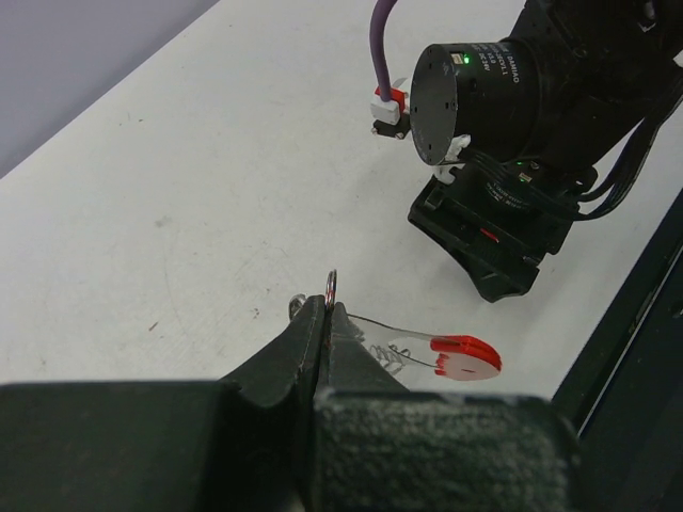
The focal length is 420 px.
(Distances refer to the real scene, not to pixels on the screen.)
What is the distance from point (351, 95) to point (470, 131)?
389 mm

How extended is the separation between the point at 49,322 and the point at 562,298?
538 mm

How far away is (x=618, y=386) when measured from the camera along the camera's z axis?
1.162 feet

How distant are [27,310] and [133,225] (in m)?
0.150

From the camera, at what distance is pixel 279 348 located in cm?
9.7

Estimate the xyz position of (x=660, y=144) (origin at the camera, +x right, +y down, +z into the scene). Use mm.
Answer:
(347, -126, 449)

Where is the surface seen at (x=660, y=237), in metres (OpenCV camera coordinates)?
(0.314, -0.023, 0.407)

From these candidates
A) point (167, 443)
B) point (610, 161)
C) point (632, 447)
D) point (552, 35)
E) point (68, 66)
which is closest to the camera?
point (167, 443)

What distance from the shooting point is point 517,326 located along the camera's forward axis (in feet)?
1.268

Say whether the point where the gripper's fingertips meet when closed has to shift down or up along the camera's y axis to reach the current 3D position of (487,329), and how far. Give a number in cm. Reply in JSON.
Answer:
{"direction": "down", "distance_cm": 4.6}

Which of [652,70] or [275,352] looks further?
[652,70]

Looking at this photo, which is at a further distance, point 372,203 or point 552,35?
point 372,203

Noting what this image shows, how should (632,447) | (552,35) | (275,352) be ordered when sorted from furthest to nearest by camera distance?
(632,447), (552,35), (275,352)

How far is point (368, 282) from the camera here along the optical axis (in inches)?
16.82

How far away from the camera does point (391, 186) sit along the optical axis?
0.475 metres

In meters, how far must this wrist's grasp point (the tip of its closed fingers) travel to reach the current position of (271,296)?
0.295

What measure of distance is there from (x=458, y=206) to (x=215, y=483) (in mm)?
269

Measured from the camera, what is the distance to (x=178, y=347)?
42.7cm

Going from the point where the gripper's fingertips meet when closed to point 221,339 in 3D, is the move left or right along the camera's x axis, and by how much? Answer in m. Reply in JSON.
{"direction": "left", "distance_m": 0.114}

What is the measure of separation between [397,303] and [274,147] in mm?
255

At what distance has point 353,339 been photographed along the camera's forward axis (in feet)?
0.339

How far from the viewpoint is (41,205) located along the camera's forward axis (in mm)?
540

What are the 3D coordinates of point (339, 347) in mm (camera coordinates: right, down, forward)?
(0, 20, 98)

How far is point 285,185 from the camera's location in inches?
19.57

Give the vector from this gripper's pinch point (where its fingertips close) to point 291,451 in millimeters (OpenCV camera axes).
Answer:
(-2, 10, -90)

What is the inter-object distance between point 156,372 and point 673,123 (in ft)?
2.014

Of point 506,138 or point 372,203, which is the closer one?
point 506,138
